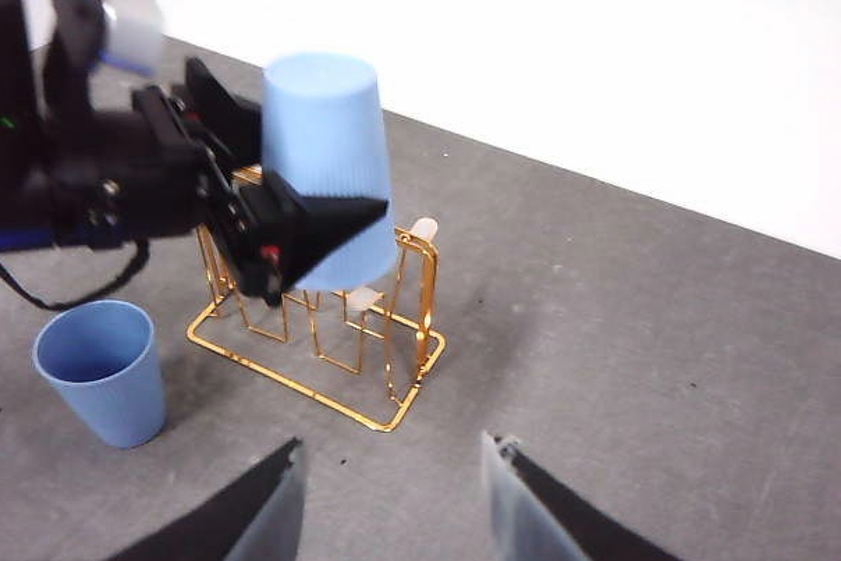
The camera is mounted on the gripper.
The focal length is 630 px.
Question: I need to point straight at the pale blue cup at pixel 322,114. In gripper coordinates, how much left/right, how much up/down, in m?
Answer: 0.040 to the left, then 0.061 up

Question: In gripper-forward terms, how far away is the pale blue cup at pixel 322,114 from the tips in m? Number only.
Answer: 0.207

